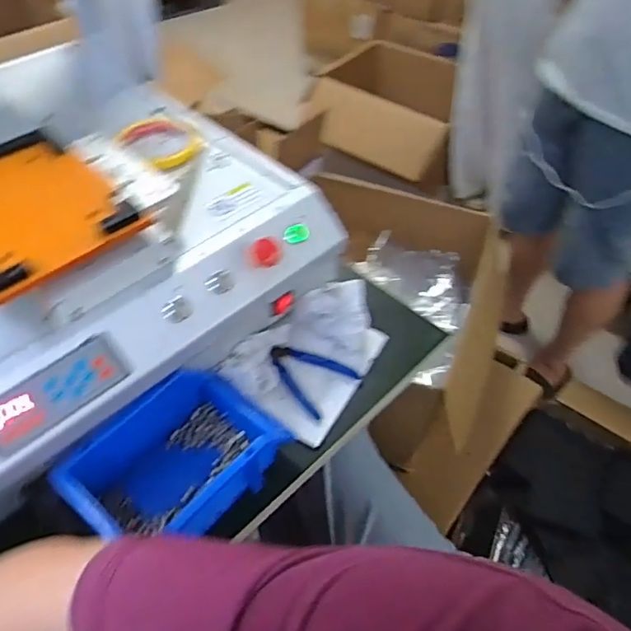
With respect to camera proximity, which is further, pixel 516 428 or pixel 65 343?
pixel 516 428

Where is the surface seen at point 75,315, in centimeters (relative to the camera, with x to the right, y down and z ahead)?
(-20.5, 0.0, 44.6)

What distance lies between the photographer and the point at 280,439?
0.509 m

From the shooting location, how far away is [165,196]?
0.495 m

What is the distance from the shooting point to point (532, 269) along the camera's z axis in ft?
4.814

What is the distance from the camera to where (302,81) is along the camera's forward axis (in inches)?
101.82

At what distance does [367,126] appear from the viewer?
7.139ft

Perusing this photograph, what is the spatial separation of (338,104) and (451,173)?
0.566m

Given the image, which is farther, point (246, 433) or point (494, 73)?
point (494, 73)

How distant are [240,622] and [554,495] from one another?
0.981 metres

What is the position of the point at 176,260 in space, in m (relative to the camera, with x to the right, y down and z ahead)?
(-0.131, -0.052, 0.494)

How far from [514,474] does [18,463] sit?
944 mm

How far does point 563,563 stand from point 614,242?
0.640 m

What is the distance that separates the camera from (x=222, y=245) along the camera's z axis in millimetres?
512

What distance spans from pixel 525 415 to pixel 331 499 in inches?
25.17

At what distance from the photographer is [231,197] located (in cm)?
56.6

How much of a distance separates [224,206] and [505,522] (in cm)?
84.9

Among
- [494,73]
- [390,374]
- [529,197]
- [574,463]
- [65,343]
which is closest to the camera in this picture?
[65,343]

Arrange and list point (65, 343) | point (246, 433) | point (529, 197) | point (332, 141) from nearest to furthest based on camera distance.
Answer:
point (65, 343) < point (246, 433) < point (529, 197) < point (332, 141)

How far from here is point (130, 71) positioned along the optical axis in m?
0.740

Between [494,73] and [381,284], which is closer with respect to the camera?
[381,284]

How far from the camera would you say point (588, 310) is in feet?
4.485

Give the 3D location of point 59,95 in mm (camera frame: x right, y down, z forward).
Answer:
(-347, -299, 708)
